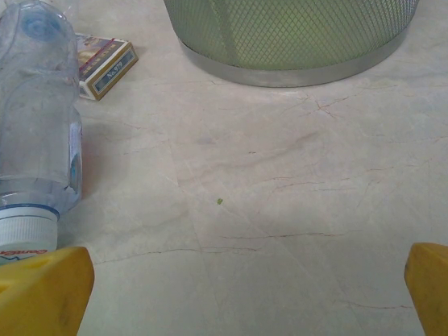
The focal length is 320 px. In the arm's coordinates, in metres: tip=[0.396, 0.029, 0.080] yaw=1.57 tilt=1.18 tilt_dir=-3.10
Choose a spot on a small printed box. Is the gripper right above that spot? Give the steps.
Small printed box: pixel (106, 66)
Where the gripper would land: (264, 318)
Error right in the picture ≈ -0.120 m
Error up in the picture ≈ 0.183 m
Picture right, in the arm's axes = (cos(yaw), sin(yaw)) = (cos(1.57), sin(1.57)) = (0.001, 1.000)
Picture up, in the arm's axes = (-sin(yaw), cos(yaw)) = (-1.000, 0.001)
Move = error right · picture right + error up · picture up = -0.120 · (0.001, 1.000) + 0.183 · (-1.000, 0.001) = (-0.183, -0.120) m
Target = tip + move = (0.396, 0.029) + (-0.183, -0.120) = (0.213, -0.091) m
Distance to move = √((-0.183)² + (-0.120)²) = 0.219 m
Lined up (within 0.02 m)? 0.219 ≥ 0.02, so no
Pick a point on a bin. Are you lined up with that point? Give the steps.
Bin: pixel (296, 6)
Where the gripper would land: (264, 318)
Error right in the picture ≈ 0.030 m
Error up in the picture ≈ 0.147 m
Picture right, in the arm's axes = (cos(yaw), sin(yaw)) = (cos(1.57), sin(1.57)) = (0.001, 1.000)
Picture up, in the arm's axes = (-sin(yaw), cos(yaw)) = (-1.000, 0.001)
Move = error right · picture right + error up · picture up = 0.030 · (0.001, 1.000) + 0.147 · (-1.000, 0.001) = (-0.147, 0.030) m
Target = tip + move = (0.396, 0.029) + (-0.147, 0.030) = (0.249, 0.059) m
Distance to move = √((-0.147)² + 0.030²) = 0.150 m
Lined up (within 0.02 m)? 0.150 ≥ 0.02, so no
